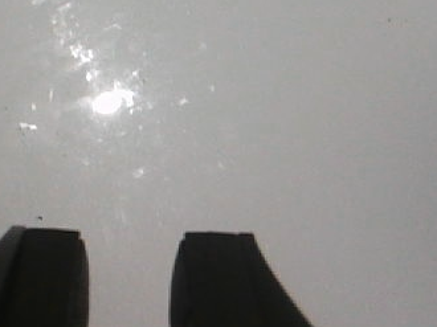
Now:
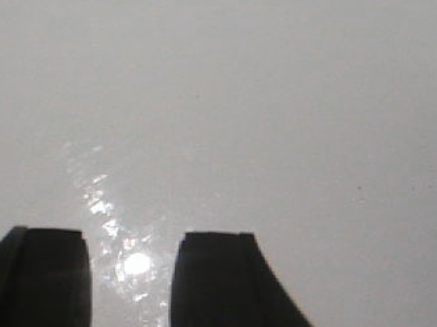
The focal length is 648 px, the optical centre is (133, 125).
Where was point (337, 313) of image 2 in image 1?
[344, 148]
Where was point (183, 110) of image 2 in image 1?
out of view
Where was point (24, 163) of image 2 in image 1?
out of view
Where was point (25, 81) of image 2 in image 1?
out of view
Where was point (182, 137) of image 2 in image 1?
out of view
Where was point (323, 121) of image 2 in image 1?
out of view
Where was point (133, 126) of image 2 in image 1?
out of view
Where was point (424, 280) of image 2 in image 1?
out of view
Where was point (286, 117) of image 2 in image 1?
out of view
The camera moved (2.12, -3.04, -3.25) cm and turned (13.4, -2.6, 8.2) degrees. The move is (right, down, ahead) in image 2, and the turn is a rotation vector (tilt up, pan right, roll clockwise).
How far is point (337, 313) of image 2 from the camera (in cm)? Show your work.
Same point in image 1: (344, 148)
Lens distortion: small
With the camera's turn undone = (344, 148) rotated by (-13.4, 2.6, -8.2) degrees = (397, 270)
Disparity in x = 397 - 337 = 60 px
Pixels from centre = 397 - 133 = 264 px
Depth = (focal length * move right - pixels from centre * move ahead) / disparity = (648 * 2.12 - 264 * (-3.25)) / 60 = (1373.76 - (-858)) / 60 = 2231.76 / 60 = 37.2 cm
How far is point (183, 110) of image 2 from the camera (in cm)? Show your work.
Same point in image 1: out of view, so can't triangulate
Estimated depth: about 48.7 cm
